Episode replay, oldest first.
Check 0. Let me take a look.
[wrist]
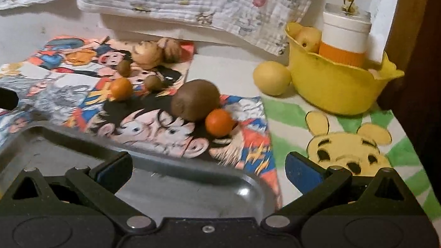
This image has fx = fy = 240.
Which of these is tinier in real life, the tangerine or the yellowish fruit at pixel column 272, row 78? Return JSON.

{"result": "tangerine"}

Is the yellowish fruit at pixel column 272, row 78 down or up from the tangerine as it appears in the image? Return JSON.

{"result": "up"}

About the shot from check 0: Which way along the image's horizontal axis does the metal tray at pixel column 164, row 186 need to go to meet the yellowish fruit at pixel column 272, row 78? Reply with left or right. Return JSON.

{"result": "right"}

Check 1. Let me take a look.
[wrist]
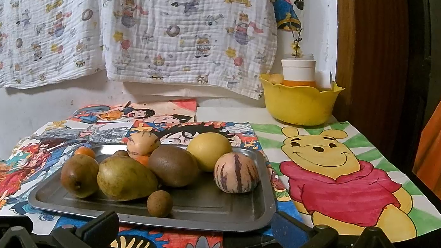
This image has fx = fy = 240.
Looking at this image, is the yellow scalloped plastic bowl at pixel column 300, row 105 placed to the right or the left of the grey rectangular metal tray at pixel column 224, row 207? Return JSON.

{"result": "right"}

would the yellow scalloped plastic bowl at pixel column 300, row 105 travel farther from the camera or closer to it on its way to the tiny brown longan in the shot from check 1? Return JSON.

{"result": "closer"}

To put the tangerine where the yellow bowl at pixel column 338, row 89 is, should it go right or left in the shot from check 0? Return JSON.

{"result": "right"}

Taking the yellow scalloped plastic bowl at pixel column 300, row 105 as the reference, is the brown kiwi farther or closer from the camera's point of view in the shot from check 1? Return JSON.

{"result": "closer"}

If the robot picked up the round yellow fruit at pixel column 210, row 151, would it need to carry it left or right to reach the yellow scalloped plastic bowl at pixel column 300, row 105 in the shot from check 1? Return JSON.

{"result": "right"}

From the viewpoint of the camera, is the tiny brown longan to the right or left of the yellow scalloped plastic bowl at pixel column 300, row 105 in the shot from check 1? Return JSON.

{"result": "left"}

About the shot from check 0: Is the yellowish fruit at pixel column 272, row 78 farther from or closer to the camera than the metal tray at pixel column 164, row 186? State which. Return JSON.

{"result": "farther"}

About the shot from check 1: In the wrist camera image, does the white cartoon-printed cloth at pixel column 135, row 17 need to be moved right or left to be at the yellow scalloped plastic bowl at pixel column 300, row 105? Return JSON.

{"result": "right"}

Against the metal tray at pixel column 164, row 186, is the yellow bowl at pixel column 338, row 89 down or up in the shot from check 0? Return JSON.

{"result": "up"}

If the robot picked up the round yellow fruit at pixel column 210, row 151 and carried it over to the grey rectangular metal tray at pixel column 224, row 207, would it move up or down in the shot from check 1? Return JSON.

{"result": "down"}

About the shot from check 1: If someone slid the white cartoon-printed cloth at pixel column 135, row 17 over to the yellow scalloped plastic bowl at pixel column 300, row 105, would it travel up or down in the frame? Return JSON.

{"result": "down"}

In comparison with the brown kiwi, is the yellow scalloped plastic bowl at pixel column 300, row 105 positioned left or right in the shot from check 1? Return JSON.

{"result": "right"}

